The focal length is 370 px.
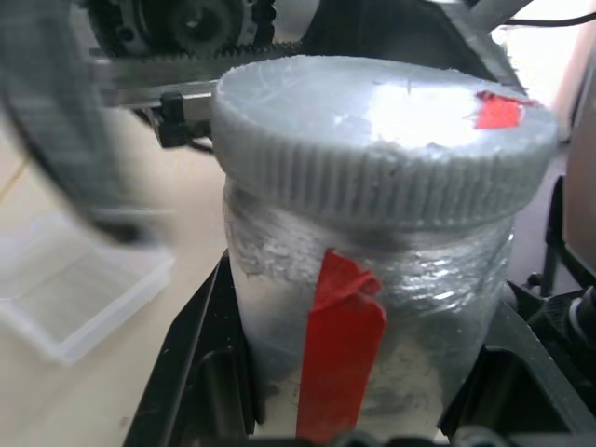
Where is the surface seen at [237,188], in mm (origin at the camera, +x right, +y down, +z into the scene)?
(-10, -6, 58)

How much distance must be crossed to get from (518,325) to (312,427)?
40 millimetres

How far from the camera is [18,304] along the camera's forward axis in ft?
0.87

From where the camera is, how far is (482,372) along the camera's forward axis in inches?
2.46

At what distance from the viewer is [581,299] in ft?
0.92

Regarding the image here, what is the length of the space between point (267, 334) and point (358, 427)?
0.02 meters

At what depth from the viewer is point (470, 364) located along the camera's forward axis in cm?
6.1

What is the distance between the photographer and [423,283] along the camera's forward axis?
0.06 metres

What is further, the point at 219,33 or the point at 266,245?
the point at 219,33

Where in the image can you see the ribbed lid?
(382,140)

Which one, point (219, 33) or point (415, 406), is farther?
point (219, 33)

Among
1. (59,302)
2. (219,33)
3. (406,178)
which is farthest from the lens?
(59,302)

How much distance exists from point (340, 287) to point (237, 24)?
73mm

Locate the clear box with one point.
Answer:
(79, 293)

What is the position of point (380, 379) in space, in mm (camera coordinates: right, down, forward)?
(13, 24, 58)

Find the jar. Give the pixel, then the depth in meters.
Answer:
[368,307], 0.055 meters

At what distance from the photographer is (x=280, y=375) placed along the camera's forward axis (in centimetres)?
6.1

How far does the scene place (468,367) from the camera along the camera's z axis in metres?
0.06

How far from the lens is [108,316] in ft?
0.84
